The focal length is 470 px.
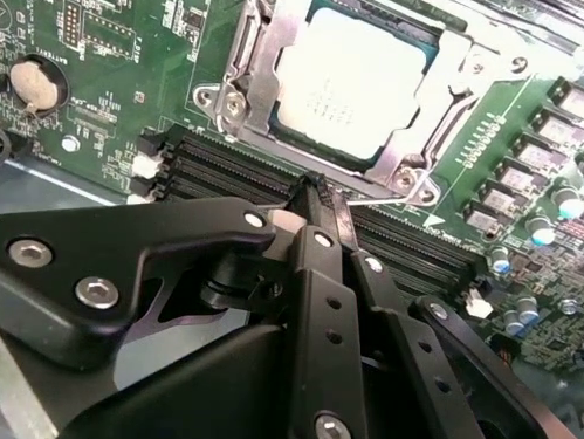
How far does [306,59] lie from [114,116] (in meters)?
0.087

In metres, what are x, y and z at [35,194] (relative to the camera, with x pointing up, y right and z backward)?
(0.011, -0.113, -0.201)

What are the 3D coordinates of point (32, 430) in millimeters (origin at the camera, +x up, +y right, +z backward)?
(-31, -38, -66)

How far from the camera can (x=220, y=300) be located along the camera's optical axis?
11.1 centimetres

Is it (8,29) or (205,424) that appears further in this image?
(8,29)

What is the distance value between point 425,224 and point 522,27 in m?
0.080

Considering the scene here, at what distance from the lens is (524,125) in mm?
164

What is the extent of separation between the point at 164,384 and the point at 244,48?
12.5 centimetres

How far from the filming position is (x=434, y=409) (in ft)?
0.253

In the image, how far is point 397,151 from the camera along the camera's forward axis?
170 millimetres

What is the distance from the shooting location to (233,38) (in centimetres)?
16.5

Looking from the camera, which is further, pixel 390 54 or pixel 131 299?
pixel 390 54

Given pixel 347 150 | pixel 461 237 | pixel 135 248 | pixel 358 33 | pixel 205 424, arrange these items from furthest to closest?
1. pixel 461 237
2. pixel 347 150
3. pixel 358 33
4. pixel 135 248
5. pixel 205 424

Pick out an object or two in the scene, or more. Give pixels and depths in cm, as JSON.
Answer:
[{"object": "cpu", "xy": [350, 83], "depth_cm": 15.8}, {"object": "green motherboard", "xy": [123, 31], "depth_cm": 17.1}]

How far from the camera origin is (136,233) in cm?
8.9

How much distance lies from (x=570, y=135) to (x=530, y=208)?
35mm

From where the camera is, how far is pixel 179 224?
0.099m

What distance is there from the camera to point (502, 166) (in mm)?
171
